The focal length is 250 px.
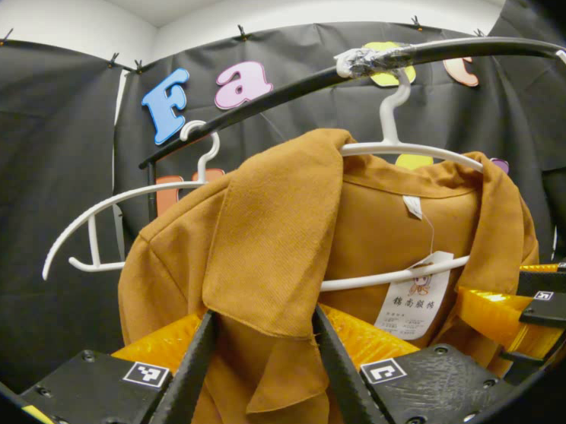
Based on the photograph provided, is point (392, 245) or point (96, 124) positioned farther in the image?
point (96, 124)

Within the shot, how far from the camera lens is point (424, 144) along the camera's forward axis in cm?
60.3

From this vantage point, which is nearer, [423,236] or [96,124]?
[423,236]

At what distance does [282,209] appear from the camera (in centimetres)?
11.7

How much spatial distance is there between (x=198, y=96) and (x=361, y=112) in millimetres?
565

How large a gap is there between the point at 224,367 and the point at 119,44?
199.8cm

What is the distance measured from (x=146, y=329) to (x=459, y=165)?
256 mm

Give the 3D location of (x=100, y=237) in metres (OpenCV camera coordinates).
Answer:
(-0.635, 0.109, 0.670)

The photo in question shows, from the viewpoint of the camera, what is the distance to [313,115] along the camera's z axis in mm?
677

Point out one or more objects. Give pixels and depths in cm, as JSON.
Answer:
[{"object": "brown jacket", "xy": [310, 244], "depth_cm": 11.2}]

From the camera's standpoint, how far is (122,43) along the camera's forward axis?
1011mm

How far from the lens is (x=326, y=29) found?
66.4 cm

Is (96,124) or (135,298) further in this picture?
(96,124)

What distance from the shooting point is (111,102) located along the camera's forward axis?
2.363ft

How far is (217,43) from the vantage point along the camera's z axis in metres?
0.744

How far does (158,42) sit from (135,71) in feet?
2.760

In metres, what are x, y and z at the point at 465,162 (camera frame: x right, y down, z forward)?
(0.135, -0.039, 0.138)

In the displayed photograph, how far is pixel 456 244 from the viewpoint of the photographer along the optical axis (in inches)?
5.88
